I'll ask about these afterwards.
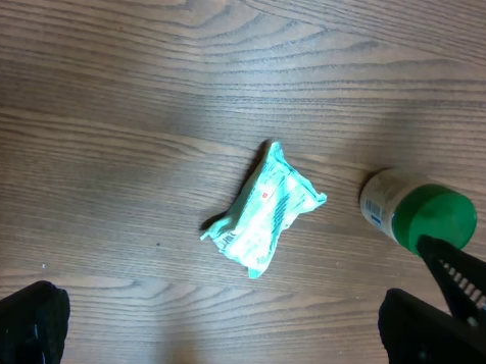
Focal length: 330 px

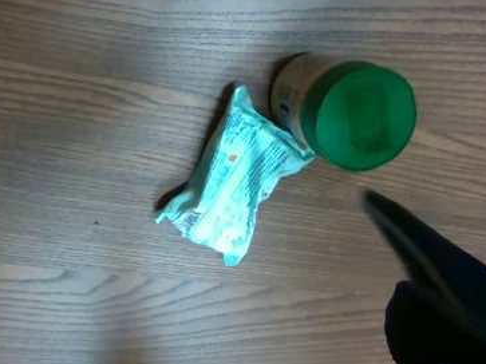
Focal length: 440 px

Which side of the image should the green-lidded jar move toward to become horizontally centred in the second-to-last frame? left
